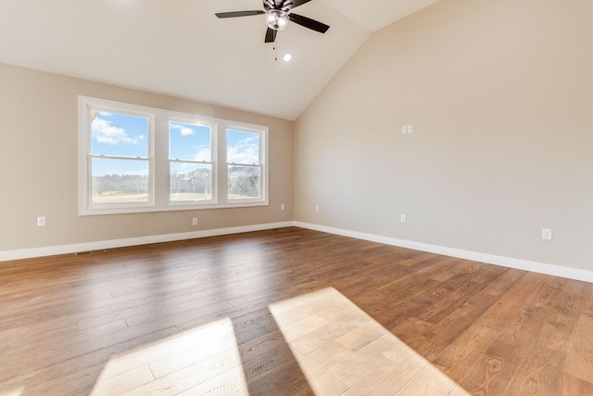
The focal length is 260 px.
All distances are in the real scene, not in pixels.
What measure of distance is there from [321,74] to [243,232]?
3.46m

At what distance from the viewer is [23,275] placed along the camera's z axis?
9.14 ft

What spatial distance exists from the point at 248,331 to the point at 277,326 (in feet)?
0.64

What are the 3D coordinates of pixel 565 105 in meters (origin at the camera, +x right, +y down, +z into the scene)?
(2.85, -0.98, 2.79)

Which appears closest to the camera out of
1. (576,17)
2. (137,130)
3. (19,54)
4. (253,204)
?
(576,17)

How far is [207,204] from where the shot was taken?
4.95 m

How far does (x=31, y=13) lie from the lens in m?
2.86

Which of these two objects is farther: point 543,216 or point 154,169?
point 154,169

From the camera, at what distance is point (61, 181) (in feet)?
11.9

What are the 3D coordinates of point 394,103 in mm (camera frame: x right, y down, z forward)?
(1577, -1524, 4254)

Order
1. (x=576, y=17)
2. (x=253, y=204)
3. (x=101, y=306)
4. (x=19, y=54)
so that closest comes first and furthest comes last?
(x=101, y=306) < (x=576, y=17) < (x=19, y=54) < (x=253, y=204)

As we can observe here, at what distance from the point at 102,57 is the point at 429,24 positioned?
452 cm

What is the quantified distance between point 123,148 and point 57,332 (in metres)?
3.15

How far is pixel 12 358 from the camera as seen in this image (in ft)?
4.84

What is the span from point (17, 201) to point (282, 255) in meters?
3.45

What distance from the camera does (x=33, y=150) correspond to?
3.45 meters

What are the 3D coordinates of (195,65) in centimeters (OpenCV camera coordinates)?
(-154, -202, 402)

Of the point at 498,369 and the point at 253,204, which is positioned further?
the point at 253,204

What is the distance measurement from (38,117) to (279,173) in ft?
12.9

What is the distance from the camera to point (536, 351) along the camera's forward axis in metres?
1.57

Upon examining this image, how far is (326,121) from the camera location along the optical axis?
542 cm

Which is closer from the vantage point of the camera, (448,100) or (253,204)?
(448,100)

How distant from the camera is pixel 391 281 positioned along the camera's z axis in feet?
8.84
